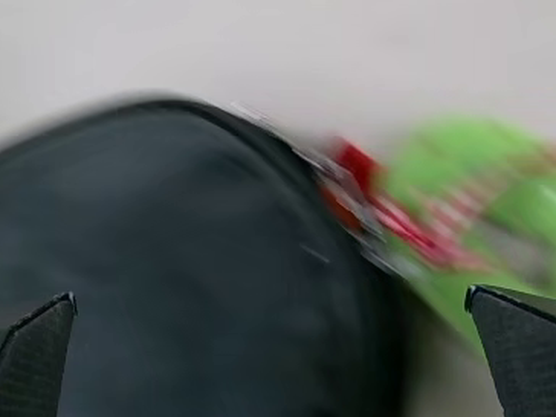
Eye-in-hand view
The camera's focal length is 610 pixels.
what is the distance from camera to the surface at column 232, row 171 minus the distance to the surface at column 312, row 342
(Unit: inches) Reply in plain English.
Approximately 0.8 inches.
How far from the camera would you say the surface at column 17, row 362 is in inches? Reply in plain English.
Its depth is about 2.8 inches.
The surface at column 414, row 174 or the surface at column 187, row 98: which one is nearer the camera? Reply in plain English.
The nearer one is the surface at column 414, row 174.
Report the depth value at the surface at column 413, row 177. (Unit: inches) Reply in plain English.
Looks like 6.6 inches.
If I'm looking through this camera, how far away is the surface at column 84, row 127 in inches? Reply in plain English.
7.2 inches, roughly.
How far is the surface at column 84, row 127 located from the surface at column 312, row 342 in inches? Reply in plain English.
approx 3.9 inches
Tell me the distance between the surface at column 17, row 362 and the surface at column 414, row 174. (Unit: inches) Reply in plain English.
Just about 4.7 inches.
